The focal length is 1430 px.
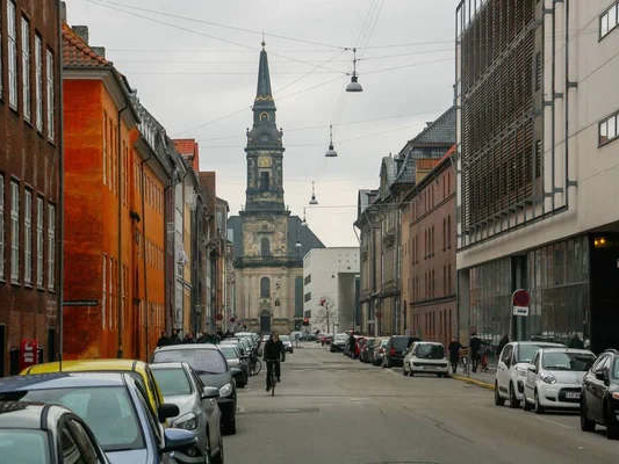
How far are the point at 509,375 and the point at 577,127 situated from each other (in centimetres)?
1271

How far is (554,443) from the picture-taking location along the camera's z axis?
21.3 meters

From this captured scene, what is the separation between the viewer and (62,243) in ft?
115

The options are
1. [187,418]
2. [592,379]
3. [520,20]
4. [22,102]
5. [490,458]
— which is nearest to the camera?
[187,418]

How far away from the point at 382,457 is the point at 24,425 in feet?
38.4

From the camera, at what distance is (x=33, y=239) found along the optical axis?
31935 mm

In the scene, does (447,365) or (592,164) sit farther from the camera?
(447,365)

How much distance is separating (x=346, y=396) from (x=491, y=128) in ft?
73.1

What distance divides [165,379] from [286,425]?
9.06 metres

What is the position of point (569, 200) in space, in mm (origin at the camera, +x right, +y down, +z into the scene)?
(8016, -984, 44003)

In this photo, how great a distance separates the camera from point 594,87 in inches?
1612

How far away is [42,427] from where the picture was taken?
699cm

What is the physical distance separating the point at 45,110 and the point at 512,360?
12427 millimetres

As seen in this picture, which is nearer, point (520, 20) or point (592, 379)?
point (592, 379)

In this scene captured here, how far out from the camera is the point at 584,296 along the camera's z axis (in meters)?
44.2

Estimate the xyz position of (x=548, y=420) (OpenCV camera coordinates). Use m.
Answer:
(4.65, 3.67, 27.75)

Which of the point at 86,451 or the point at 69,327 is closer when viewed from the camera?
the point at 86,451

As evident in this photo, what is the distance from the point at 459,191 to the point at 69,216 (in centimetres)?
2916

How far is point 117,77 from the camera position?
43560 millimetres

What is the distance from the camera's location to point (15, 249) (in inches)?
1175

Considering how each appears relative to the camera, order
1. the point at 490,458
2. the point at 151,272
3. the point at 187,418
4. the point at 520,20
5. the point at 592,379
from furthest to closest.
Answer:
the point at 151,272 > the point at 520,20 > the point at 592,379 > the point at 490,458 > the point at 187,418

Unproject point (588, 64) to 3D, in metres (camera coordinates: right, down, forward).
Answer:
(8.11, -4.88, 41.57)

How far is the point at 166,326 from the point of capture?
7162 centimetres
